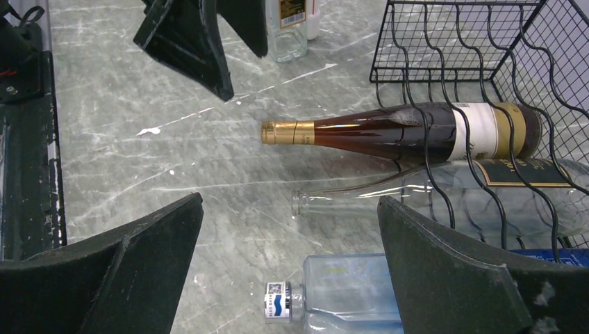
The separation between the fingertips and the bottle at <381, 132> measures 23 centimeters.
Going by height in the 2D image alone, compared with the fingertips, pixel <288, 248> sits lower.
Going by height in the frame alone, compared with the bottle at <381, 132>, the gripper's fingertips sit lower.
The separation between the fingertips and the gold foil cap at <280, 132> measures 21 centimeters.
